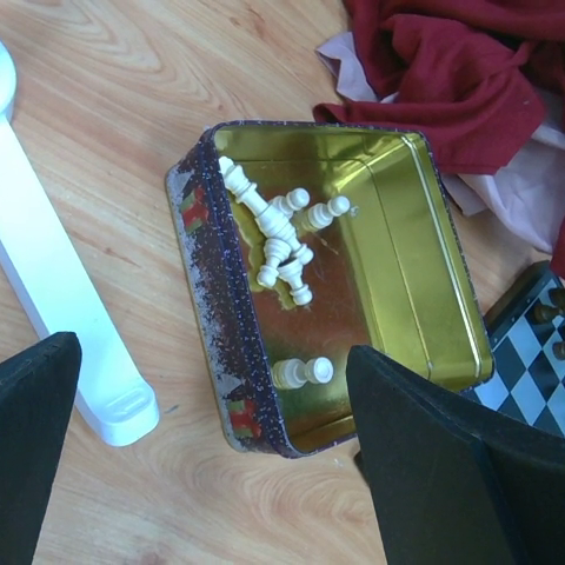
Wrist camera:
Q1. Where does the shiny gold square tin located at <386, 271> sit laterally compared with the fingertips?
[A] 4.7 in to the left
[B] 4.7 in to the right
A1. B

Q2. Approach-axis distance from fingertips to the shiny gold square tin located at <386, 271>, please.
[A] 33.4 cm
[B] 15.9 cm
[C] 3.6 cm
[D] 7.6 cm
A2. B

